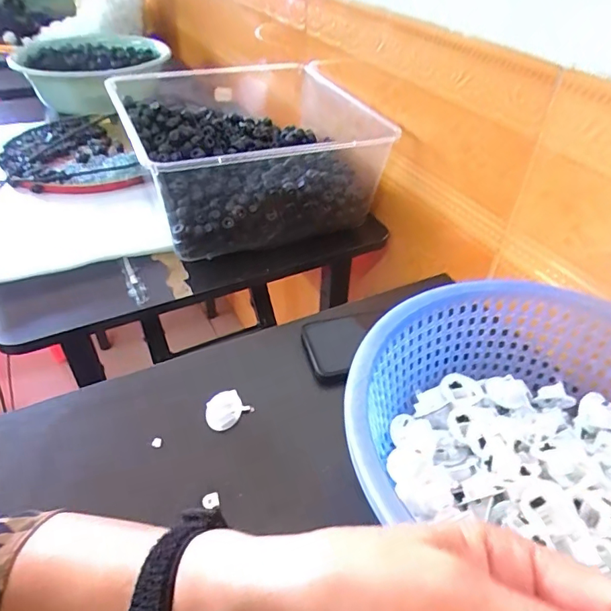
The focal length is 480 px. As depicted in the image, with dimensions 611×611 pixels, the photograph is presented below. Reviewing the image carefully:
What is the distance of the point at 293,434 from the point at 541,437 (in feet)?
0.691

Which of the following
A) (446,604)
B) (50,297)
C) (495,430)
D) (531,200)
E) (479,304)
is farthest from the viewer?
(50,297)

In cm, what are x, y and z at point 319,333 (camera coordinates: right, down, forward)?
(1.5, 2.8, 49.4)

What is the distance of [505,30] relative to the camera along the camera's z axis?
111.0cm

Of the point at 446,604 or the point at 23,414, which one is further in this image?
the point at 23,414

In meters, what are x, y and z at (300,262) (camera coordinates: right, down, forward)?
(-0.006, -0.055, 0.619)

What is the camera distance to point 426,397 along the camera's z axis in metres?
0.419

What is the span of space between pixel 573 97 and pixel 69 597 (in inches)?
19.08

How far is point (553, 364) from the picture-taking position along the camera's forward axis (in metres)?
0.432

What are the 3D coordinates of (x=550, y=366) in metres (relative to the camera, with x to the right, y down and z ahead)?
(0.220, 0.054, 0.434)

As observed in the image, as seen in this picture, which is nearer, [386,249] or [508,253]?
[508,253]

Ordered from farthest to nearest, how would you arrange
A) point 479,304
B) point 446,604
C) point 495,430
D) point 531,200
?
point 531,200, point 479,304, point 495,430, point 446,604

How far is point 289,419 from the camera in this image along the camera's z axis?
0.451 meters

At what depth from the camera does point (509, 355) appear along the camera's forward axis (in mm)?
443

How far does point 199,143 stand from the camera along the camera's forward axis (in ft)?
2.002

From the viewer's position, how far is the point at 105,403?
1.408ft

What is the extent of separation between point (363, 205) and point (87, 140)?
0.482 m

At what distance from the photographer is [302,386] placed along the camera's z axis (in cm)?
45.7

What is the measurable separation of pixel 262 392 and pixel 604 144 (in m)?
0.355

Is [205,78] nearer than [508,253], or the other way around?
[508,253]

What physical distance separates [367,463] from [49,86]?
860mm

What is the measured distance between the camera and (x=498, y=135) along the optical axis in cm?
48.6

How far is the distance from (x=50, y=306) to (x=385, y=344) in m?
0.390
